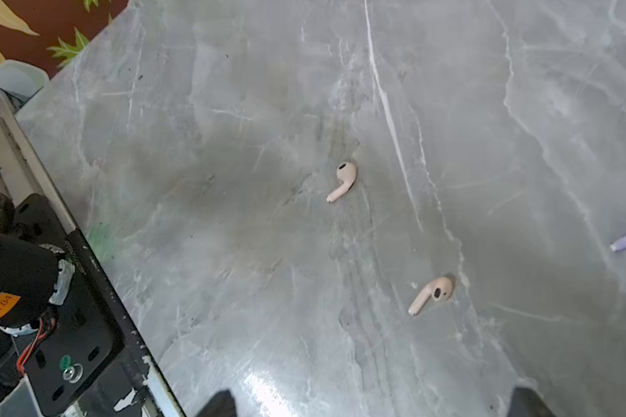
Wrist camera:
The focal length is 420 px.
- If a tool sits on the right side of the pale pink stemmed plastic earbud @ x=439, y=287 in the camera's view and pushes it sideways, will the pale pink stemmed plastic earbud @ x=439, y=287 move away from the gripper?
- no
- Which half of the photo should I crop off to remove the pale pink stemmed plastic earbud @ x=439, y=287, left or right?
- right
